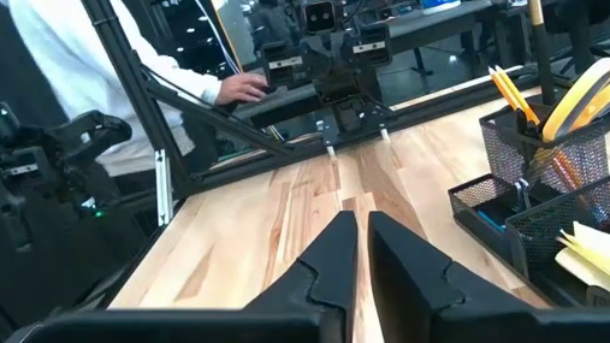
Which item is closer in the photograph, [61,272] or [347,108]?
[347,108]

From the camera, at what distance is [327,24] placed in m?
0.575

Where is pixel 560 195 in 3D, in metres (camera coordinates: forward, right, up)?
(0.319, 0.217, -0.021)

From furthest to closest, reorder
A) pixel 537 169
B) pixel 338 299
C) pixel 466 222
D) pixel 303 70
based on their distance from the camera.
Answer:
pixel 303 70, pixel 466 222, pixel 537 169, pixel 338 299

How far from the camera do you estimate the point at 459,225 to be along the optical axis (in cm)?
40.8

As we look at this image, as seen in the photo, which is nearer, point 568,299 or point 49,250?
point 568,299

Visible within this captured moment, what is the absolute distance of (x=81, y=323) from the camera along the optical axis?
0.036m

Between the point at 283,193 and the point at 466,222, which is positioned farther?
the point at 283,193

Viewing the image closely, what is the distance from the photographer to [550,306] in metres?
0.280

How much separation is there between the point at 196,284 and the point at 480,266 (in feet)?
1.051

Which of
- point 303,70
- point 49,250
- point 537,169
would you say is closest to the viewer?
point 537,169

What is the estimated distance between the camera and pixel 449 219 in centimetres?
42.2

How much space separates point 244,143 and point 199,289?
46.5 centimetres

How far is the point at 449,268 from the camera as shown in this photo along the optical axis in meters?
0.070

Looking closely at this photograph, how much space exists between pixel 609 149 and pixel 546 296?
0.832 ft

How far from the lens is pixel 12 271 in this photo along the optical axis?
2.471 m

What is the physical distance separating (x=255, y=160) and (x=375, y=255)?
736 mm

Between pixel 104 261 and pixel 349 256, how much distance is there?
3281mm

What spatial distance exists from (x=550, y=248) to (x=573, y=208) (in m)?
0.042

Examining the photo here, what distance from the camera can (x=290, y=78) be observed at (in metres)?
0.572

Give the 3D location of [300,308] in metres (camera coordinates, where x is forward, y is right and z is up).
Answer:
(0.058, -0.001, -0.020)

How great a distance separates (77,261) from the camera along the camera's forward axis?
2.794m

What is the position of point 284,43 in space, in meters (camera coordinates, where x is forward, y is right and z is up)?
(0.556, -0.028, 0.182)
